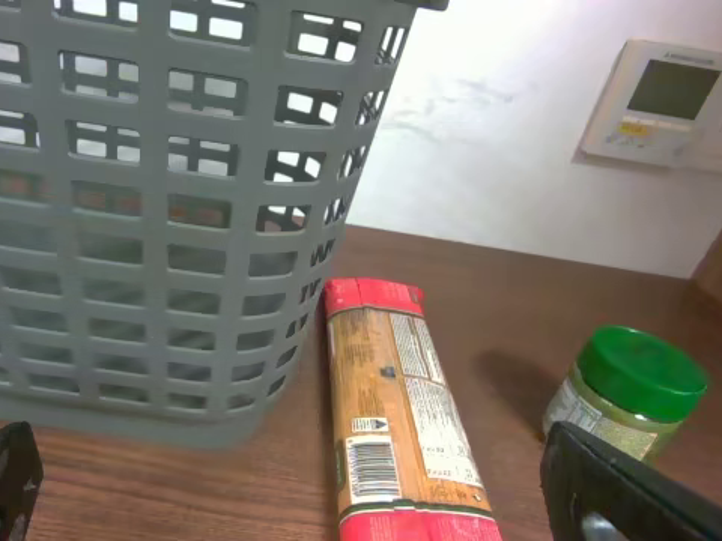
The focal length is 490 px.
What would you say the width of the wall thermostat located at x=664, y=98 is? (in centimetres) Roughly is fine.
~14 centimetres
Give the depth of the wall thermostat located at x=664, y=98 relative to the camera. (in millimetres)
~533 millimetres
